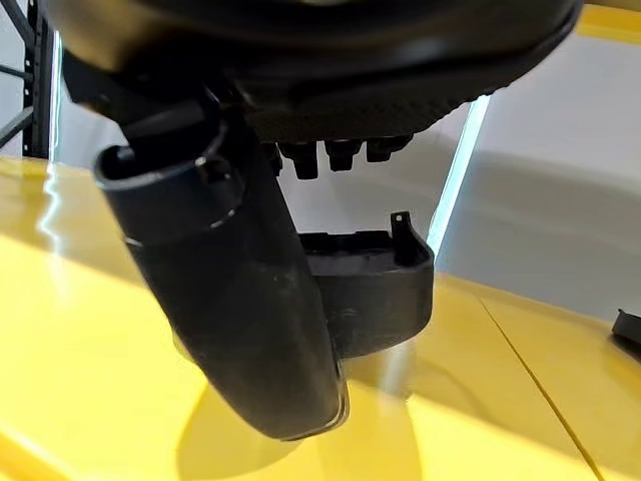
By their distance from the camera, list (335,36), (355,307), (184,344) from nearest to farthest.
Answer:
(335,36) < (184,344) < (355,307)

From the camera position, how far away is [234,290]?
0.063 metres

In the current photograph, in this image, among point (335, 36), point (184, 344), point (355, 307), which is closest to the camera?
point (335, 36)

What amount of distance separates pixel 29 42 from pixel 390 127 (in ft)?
2.828

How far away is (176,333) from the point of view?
0.066 metres

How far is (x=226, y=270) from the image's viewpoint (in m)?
0.060

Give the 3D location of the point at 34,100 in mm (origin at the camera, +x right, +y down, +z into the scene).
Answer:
(-580, -306, 614)

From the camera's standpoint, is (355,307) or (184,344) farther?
(355,307)

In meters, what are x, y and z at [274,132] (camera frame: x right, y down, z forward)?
(-0.010, -0.028, 0.072)

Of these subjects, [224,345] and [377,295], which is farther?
[377,295]

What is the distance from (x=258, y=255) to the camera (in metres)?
0.063

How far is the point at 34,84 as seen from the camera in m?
0.606

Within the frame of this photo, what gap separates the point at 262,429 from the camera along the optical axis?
87 millimetres

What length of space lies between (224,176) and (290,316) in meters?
0.034

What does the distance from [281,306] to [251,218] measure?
0.021 meters

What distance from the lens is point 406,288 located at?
0.096 metres

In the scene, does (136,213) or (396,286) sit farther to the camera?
(396,286)

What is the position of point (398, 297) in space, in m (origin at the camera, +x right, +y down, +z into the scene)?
(0.025, 0.015, 0.096)

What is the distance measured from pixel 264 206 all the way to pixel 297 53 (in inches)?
1.08

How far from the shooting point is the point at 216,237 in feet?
0.189

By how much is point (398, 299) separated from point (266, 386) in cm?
4.7

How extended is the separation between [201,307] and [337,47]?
0.053m

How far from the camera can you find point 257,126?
0.223ft
